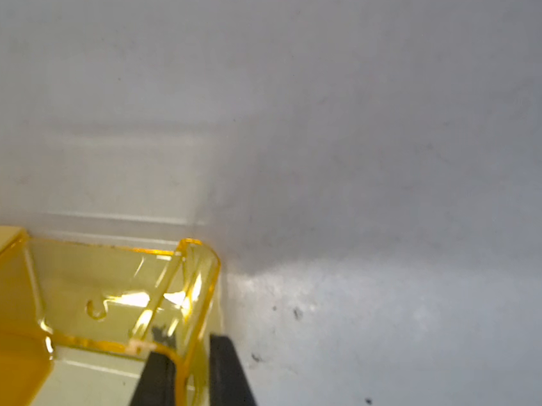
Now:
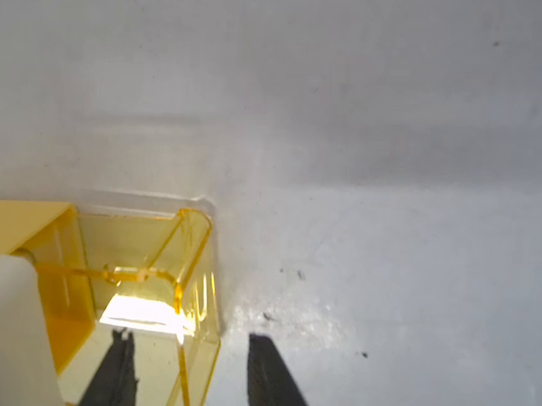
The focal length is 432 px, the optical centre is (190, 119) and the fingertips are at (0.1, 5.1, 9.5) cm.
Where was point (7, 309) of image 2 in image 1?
out of view
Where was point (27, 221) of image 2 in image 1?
out of view
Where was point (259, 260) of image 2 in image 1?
[247, 296]
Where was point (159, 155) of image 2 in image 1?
[129, 172]
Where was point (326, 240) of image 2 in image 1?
[329, 275]
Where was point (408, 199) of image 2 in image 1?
[432, 231]
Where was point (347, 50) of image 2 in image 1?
[369, 51]
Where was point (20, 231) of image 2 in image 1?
out of view
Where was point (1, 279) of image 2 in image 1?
out of view
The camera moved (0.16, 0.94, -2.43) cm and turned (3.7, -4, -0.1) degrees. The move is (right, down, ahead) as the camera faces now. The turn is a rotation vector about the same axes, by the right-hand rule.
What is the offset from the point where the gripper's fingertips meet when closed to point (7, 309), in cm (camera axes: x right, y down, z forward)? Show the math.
In image 1: out of view, so can't triangulate
Estimated depth ≈ 10.4 cm
Right of the camera ≈ -4.4 cm
Down from the camera ≈ 4.3 cm
Offset = (right, down, depth) − fingertips = (-4.4, 4.3, 10.4) − (0.1, 5.1, 9.5) = (-4.5, -0.8, 0.9) cm
Is that point where the fingertips would close? maybe
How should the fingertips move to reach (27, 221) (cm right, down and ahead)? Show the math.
In image 1: out of view, so can't triangulate
Estimated depth ≈ 13.5 cm
Right of the camera ≈ -5.1 cm
Down from the camera ≈ 3.0 cm
Offset = (right, down, depth) − fingertips = (-5.1, 3.0, 13.5) − (0.1, 5.1, 9.5) = (-5.2, -2.1, 4.0) cm
Is that point where the fingertips would close? no
